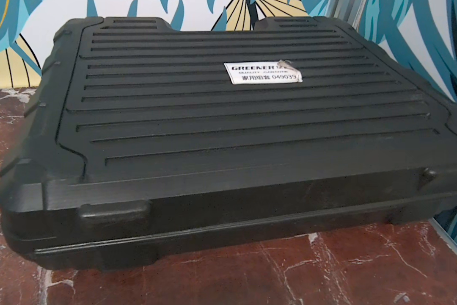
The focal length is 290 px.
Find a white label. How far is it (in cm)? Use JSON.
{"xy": [248, 73], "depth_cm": 26.2}
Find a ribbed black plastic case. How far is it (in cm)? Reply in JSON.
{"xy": [158, 161], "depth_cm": 17.8}
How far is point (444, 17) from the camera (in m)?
0.290
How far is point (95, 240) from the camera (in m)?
0.173
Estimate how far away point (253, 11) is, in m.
0.406
